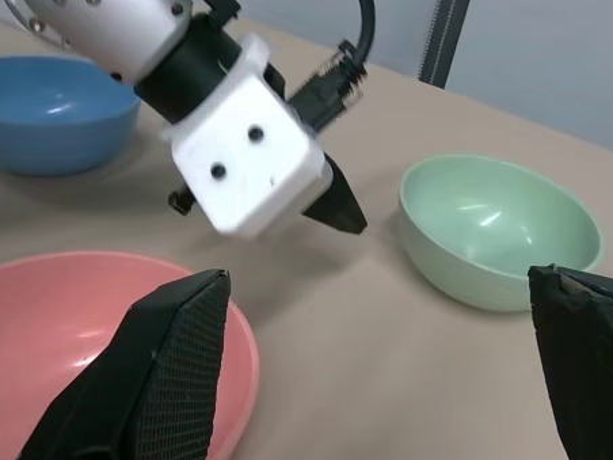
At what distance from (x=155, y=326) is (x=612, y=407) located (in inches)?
2.43

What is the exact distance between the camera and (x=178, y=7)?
22.9cm

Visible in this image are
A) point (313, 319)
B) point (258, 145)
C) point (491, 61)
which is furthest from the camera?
point (491, 61)

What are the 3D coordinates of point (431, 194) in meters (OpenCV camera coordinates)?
(0.087, -0.025, 0.369)

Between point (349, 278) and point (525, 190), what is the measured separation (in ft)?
0.484

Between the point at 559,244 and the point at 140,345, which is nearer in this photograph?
the point at 140,345

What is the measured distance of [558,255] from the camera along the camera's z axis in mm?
342

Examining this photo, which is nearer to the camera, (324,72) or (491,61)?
(324,72)

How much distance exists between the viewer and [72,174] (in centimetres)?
38.4

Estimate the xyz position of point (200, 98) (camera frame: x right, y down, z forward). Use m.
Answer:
(-0.047, -0.058, 0.237)

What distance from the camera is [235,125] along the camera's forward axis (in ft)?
0.677

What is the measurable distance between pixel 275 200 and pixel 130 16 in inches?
3.88

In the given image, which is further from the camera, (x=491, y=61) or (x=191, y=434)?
(x=491, y=61)

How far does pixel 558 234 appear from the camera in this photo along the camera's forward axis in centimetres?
35.0

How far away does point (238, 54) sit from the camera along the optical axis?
248mm

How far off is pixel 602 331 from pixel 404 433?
0.642 feet

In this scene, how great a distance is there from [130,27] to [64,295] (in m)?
0.125

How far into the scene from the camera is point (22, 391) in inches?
9.35

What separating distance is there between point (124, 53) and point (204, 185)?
70mm

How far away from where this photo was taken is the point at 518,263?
35.5cm

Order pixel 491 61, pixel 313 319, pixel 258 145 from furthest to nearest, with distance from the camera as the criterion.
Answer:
1. pixel 491 61
2. pixel 313 319
3. pixel 258 145

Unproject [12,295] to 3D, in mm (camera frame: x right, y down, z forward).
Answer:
(-132, 29, 245)

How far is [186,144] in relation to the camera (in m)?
0.213
